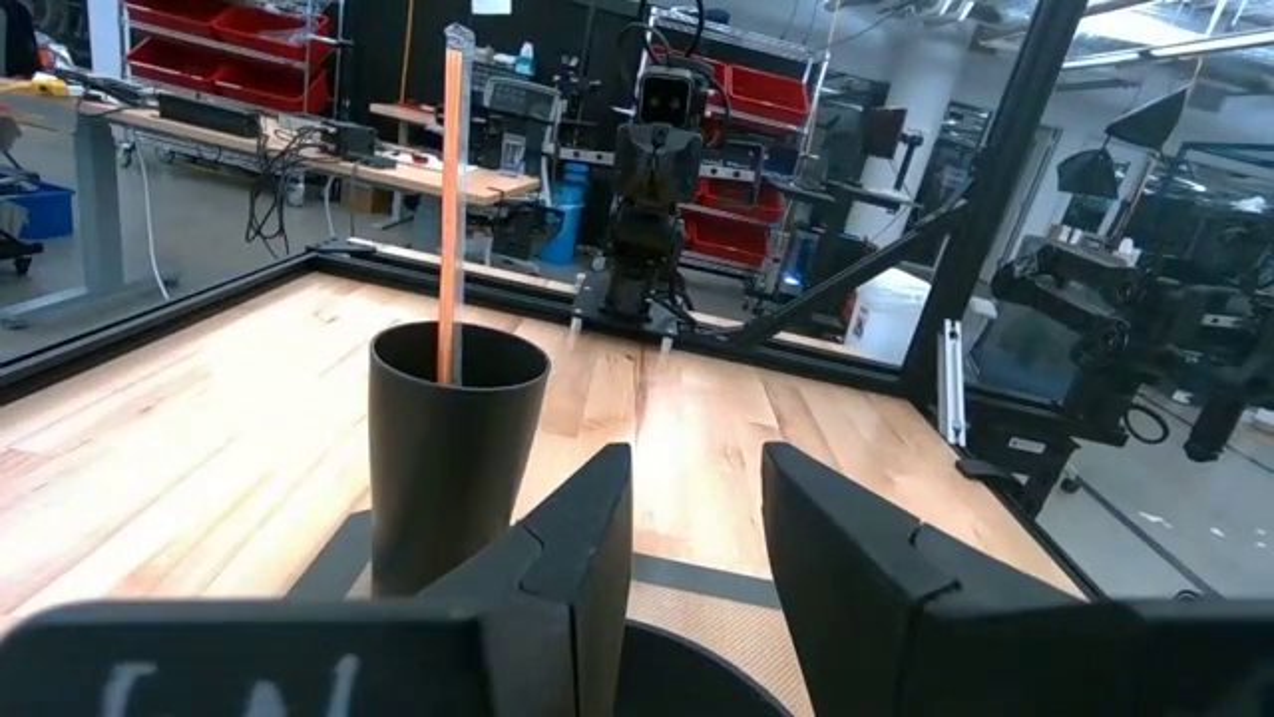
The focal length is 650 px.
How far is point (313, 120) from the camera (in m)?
2.112
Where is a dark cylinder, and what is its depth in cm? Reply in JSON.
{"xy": [448, 431], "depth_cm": 25.6}
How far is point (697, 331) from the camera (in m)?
0.780
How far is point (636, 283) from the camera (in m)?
0.752
